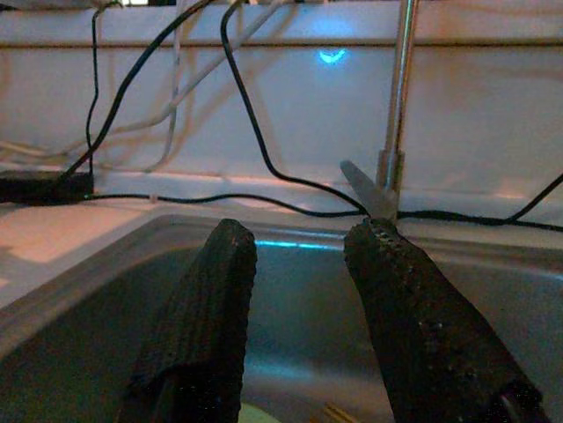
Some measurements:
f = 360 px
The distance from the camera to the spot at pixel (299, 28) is 15 in.
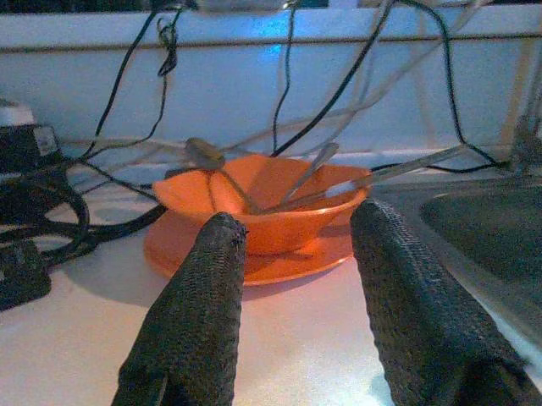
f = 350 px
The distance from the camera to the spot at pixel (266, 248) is 12 in.
